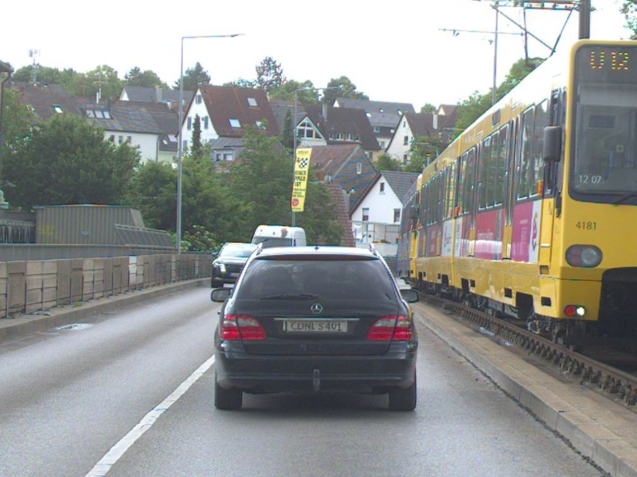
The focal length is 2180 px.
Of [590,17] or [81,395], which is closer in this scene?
[81,395]

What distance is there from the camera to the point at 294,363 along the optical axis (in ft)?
59.0

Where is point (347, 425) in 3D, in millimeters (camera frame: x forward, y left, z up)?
(18540, -246, -1577)

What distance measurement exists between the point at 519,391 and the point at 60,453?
25.8 ft

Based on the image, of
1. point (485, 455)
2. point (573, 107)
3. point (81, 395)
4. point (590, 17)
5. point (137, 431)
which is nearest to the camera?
point (485, 455)

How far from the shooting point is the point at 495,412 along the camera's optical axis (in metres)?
20.0

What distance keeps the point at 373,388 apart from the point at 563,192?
7177 millimetres

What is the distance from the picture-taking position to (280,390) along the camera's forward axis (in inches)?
706

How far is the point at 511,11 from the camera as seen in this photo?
46472 millimetres

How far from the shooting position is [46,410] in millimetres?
19585

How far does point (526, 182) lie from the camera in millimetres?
29984

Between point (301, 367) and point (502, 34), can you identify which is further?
point (502, 34)

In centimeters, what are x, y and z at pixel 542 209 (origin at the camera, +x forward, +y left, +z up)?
(2710, -279, 36)

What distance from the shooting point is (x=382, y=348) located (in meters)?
18.0

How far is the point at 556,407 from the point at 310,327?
8.67ft

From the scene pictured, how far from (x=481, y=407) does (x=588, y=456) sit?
5.13 metres

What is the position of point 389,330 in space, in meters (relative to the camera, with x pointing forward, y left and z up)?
(18.04, -0.59, -0.76)

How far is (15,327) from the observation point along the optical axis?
3248cm

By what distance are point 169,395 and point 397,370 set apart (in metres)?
4.31

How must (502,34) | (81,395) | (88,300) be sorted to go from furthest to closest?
(502,34) > (88,300) > (81,395)

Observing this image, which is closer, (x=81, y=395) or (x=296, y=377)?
(x=296, y=377)

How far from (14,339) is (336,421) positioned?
12.5 m

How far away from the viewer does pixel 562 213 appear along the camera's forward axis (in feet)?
80.1
